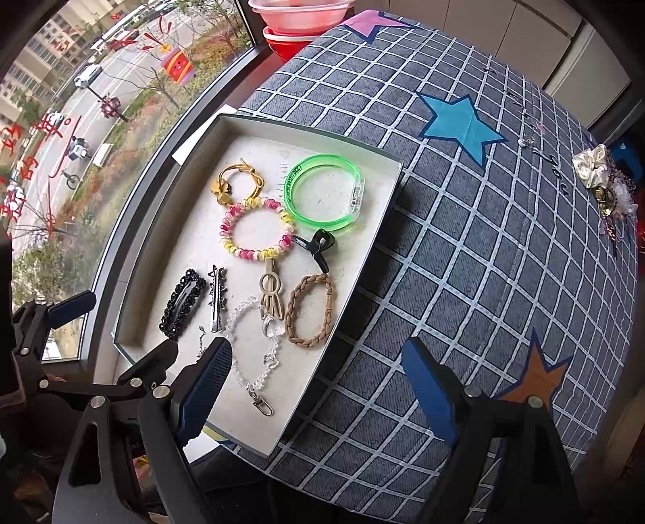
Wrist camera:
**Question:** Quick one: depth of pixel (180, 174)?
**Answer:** about 8.9 inches

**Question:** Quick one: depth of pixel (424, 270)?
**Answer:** about 8.5 inches

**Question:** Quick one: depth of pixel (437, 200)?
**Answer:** about 8.7 inches

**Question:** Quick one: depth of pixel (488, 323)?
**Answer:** about 7.8 inches

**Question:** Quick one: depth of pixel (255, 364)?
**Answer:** about 8.6 inches

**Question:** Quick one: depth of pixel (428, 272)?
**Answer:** about 8.4 inches

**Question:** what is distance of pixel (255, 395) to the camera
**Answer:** about 8.4 inches

